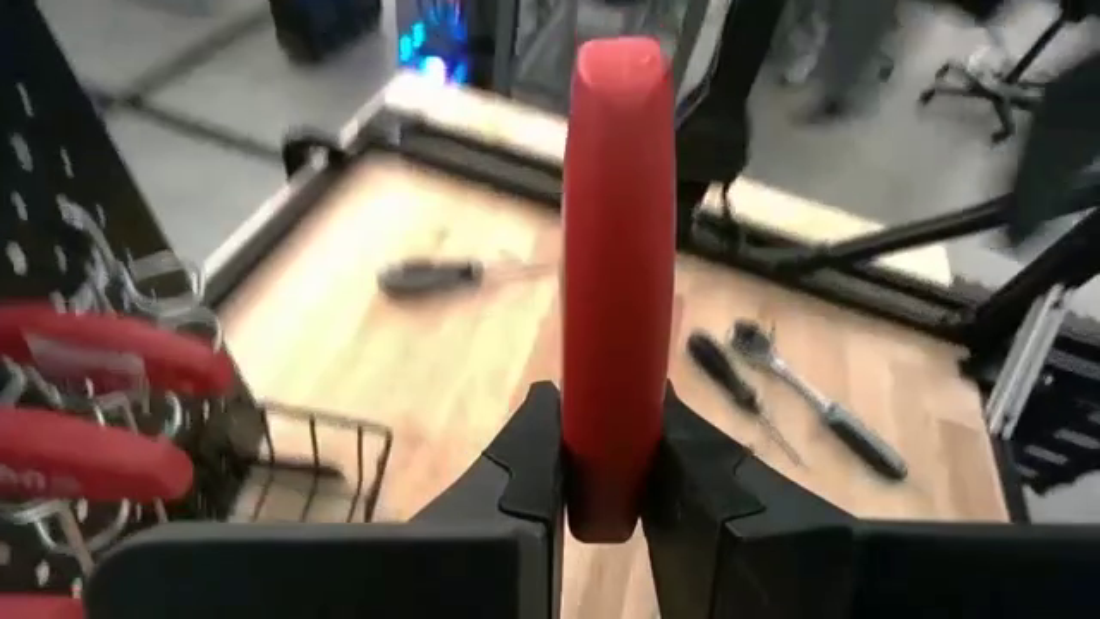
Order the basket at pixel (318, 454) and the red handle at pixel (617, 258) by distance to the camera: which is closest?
red handle
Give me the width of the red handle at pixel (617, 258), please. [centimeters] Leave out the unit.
1.4
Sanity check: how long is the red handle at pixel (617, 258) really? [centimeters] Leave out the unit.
7.1
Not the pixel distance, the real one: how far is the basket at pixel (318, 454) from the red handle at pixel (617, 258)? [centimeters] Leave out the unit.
42.4
